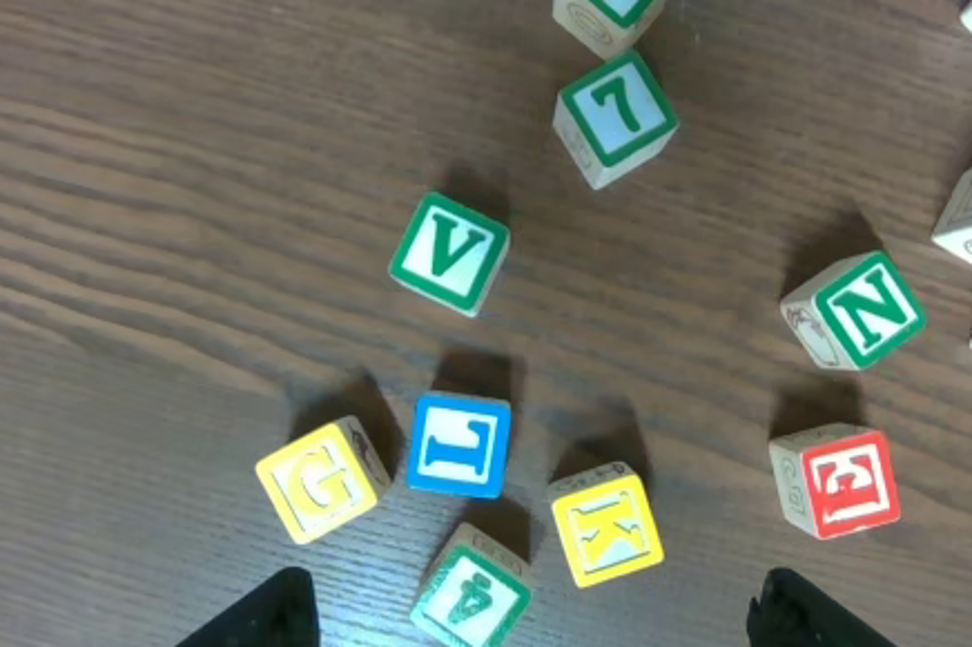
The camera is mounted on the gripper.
Input: Viewed upside down, would the green cube at pixel 451,253 look lower in the photo than the yellow block at pixel 313,469?
Output: yes
Input: Which direction, as seen by the camera, would carry the yellow block at pixel 313,469 toward the blue block at pixel 462,422 rather than away from it: right or left?
Output: right
Input: Suppose I rotate this shot 90° counterclockwise to make it portrait. Will the blue block at pixel 462,422 sit higher or lower in the frame than the yellow block at pixel 313,469?
Output: higher
